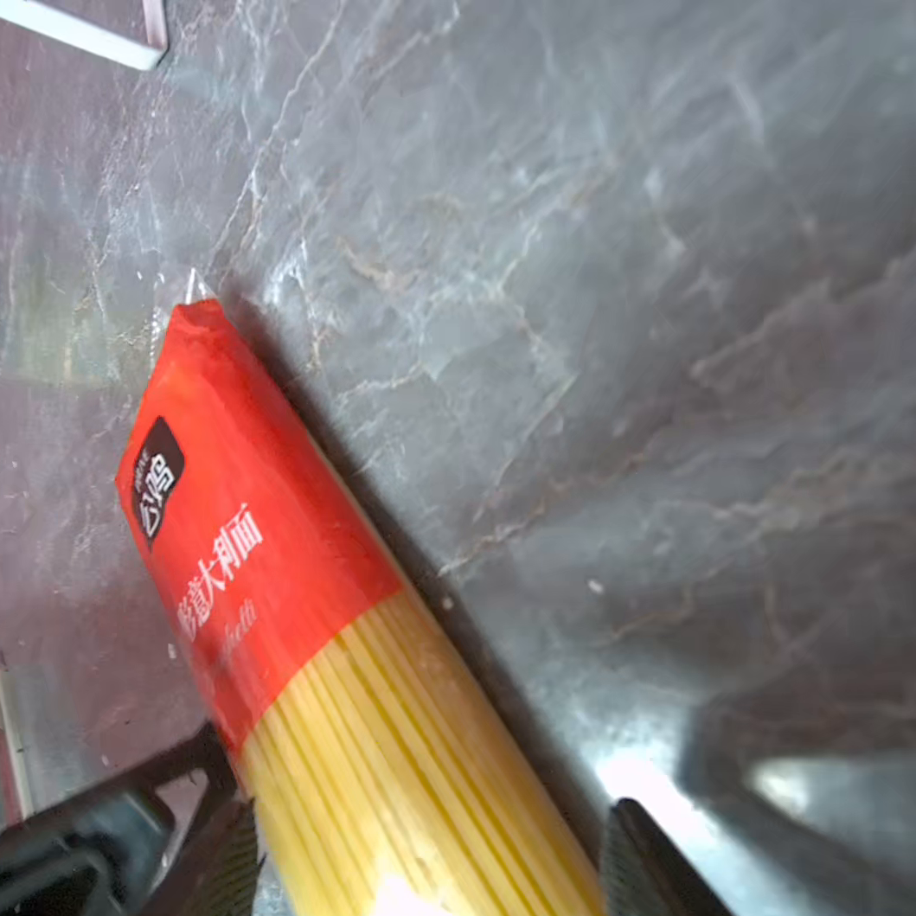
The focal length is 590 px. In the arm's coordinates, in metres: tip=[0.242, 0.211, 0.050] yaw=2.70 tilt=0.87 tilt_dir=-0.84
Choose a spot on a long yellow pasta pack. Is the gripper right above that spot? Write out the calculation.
Long yellow pasta pack: at (434, 867)
Going straight down, the gripper lands at: (551, 744)
Gap right in the image ≈ -0.008 m
Gap up in the image ≈ -0.016 m
Image right, in the arm's axes = (cos(yaw), sin(yaw)) = (cos(2.70), sin(2.70)) = (-0.904, 0.427)
Image up, in the arm's axes = (-sin(yaw), cos(yaw)) = (-0.427, -0.904)
Move = gap right × image right + gap up × image up = -0.008 × (-0.904, 0.427) + (-0.016) × (-0.427, -0.904) = (0.014, 0.011) m
Goal = tip + move = (0.242, 0.211) + (0.014, 0.011) = (0.256, 0.222) m
Distance to move = √(0.014² + 0.011²) = 0.018 m
Lined up (within 0.02 m)? 0.018 < 0.02, so yes
